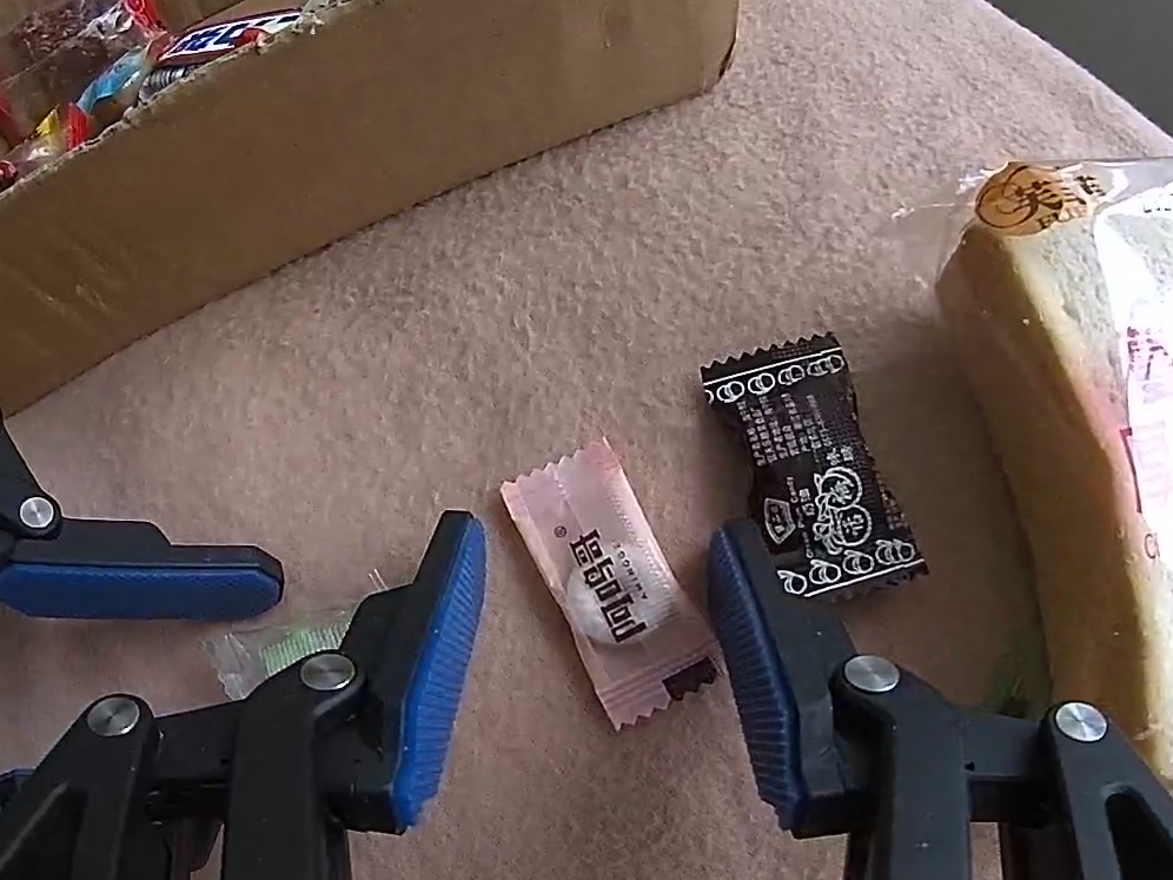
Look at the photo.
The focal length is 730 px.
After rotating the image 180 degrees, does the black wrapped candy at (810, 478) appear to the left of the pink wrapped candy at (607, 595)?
Yes

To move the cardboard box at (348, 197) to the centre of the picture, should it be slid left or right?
Right

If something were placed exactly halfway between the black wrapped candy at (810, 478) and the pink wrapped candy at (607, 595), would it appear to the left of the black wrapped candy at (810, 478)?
Yes

